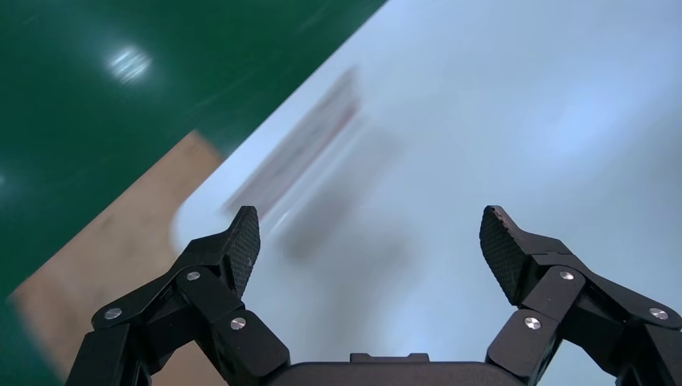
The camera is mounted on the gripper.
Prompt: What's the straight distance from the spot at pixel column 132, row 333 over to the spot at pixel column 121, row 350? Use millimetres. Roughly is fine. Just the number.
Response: 8

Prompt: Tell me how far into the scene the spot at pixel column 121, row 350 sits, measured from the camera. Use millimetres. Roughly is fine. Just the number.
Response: 81

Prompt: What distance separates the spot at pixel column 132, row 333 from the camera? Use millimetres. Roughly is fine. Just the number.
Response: 89

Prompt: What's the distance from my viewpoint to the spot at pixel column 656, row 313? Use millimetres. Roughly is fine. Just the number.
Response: 91

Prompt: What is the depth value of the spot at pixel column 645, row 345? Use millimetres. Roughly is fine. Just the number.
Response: 86

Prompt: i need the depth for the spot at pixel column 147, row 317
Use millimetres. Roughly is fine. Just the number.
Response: 95

